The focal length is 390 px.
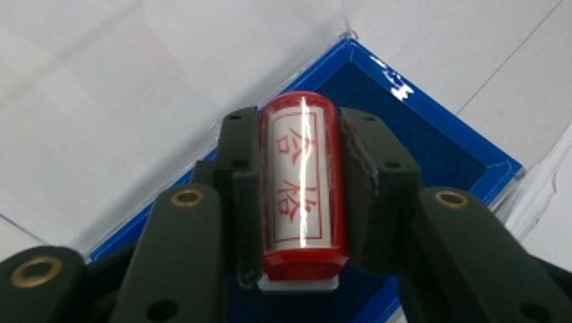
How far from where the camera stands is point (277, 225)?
3.85 inches

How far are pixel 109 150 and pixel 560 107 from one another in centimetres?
19.0

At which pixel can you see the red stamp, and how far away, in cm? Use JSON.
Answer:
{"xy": [301, 186], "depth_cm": 10.0}

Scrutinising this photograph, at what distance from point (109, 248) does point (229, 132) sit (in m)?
0.062

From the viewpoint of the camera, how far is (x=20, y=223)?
5.82 inches

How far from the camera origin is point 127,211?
0.491 ft

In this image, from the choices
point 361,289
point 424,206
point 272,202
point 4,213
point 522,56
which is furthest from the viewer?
point 522,56

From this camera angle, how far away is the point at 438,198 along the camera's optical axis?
80mm

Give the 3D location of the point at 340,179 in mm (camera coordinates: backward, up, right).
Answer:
(-104, -5, 14)

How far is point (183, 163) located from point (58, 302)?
10.6cm

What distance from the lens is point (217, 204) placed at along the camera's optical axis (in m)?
0.077

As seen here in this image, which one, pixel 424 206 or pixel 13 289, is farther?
pixel 424 206

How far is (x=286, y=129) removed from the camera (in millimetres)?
106

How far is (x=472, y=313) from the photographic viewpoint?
0.184 ft

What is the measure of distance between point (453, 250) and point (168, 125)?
0.131m

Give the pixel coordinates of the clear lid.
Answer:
[115,81]

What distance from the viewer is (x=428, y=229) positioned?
73mm

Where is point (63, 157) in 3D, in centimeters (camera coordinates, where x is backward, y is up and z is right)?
(-15.9, 0.2, -9.4)

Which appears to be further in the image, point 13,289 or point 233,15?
point 233,15
